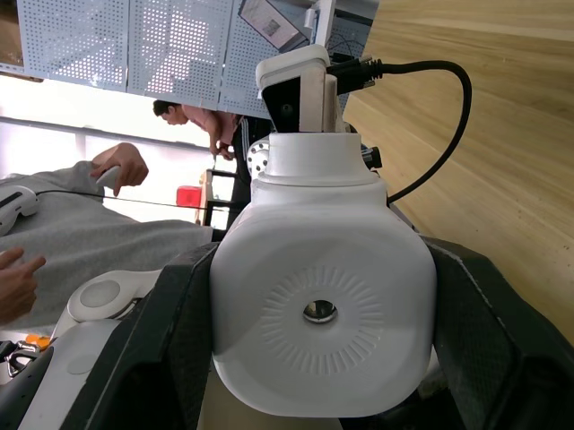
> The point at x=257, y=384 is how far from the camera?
Looks like 0.090 m.
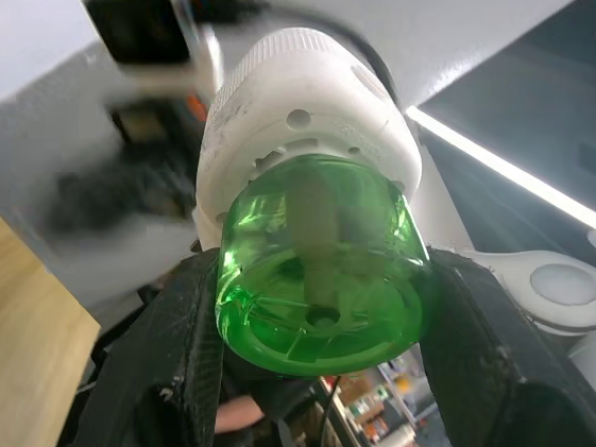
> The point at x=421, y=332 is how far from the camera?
Looks like 0.082 m.
